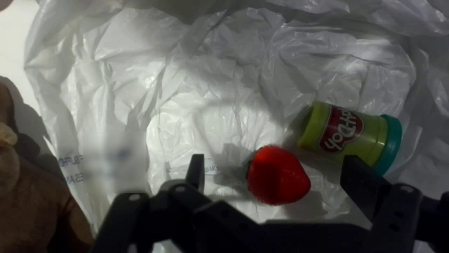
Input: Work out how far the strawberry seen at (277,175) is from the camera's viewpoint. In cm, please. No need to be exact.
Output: 18 cm
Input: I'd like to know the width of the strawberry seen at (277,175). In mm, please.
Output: 44 mm
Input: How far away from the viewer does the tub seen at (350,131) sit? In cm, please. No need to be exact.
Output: 17 cm
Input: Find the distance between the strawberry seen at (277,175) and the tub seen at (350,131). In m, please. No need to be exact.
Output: 0.06 m
